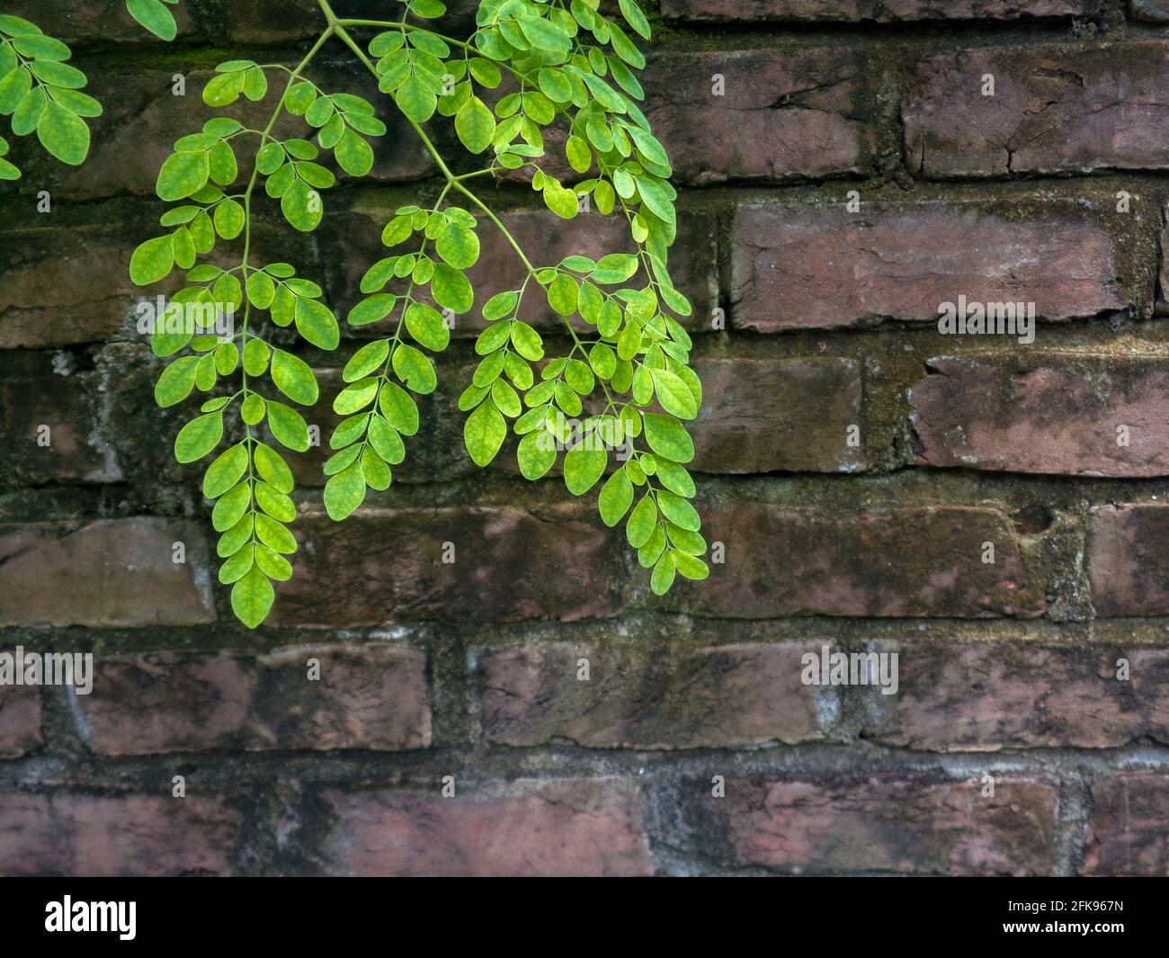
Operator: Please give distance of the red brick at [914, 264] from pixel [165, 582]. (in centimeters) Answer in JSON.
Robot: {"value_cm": 51.1}
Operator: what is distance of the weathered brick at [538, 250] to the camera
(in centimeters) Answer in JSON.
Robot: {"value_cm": 85.6}
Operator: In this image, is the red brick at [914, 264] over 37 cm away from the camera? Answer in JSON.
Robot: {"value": true}
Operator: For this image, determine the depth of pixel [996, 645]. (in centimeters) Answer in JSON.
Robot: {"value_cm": 87.1}
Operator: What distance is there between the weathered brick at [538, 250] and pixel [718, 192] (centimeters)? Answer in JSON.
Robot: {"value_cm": 11.7}
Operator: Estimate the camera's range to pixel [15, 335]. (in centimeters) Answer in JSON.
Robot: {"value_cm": 86.1}
